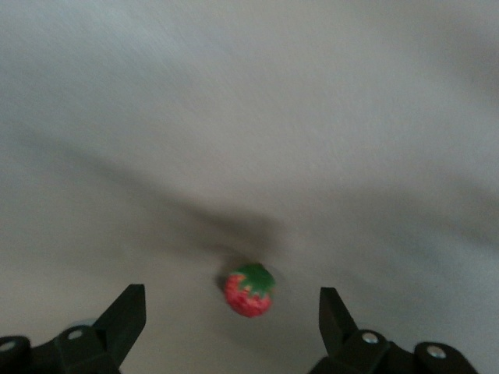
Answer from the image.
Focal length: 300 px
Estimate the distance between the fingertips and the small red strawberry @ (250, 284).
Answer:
0.9 in
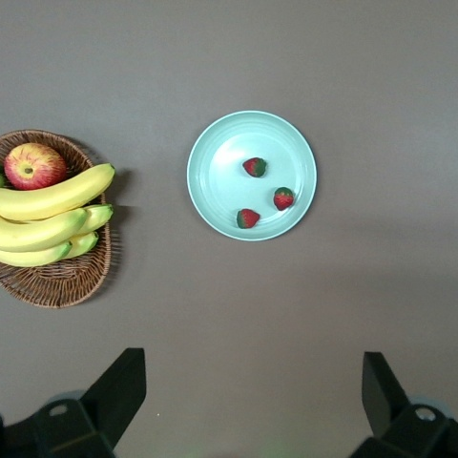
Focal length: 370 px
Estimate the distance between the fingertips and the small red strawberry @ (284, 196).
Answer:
16.8 in
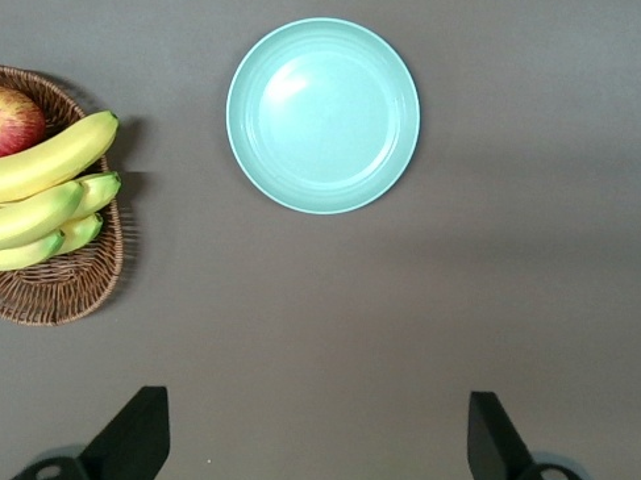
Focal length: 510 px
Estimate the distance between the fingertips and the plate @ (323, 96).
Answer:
16.7 in
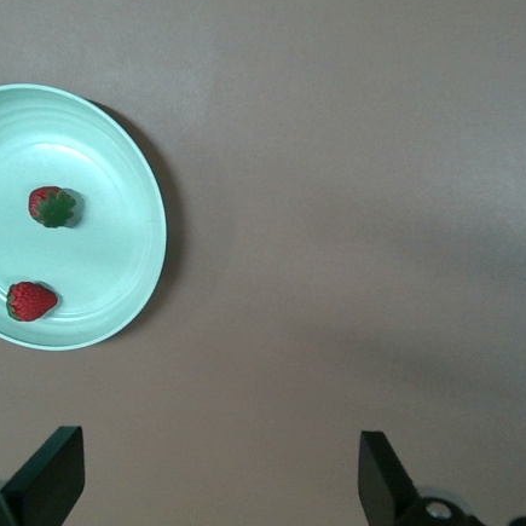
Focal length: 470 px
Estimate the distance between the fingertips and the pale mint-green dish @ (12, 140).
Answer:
11.9 in
